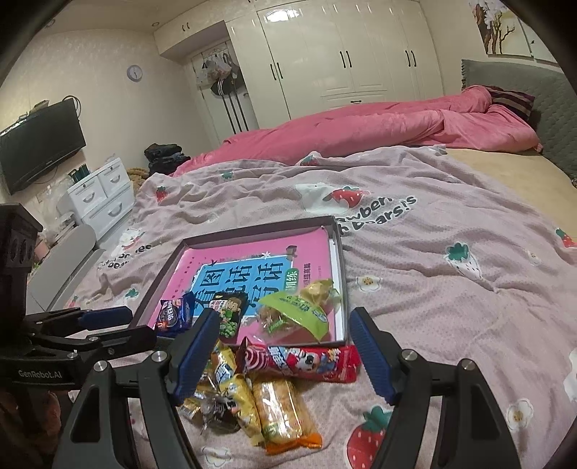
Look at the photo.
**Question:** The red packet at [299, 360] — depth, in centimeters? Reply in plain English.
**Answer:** The depth at the red packet at [299, 360] is 17.9 centimetres.

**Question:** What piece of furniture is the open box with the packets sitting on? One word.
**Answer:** bed

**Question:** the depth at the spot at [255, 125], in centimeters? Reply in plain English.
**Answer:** Relative to the camera, the spot at [255, 125] sits at a depth of 292.4 centimetres.

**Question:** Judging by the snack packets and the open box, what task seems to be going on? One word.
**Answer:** packing

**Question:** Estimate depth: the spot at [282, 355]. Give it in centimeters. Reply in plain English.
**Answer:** The distance between the camera and the spot at [282, 355] comes out to 18.2 centimetres.

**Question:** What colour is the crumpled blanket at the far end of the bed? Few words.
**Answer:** pinkish red

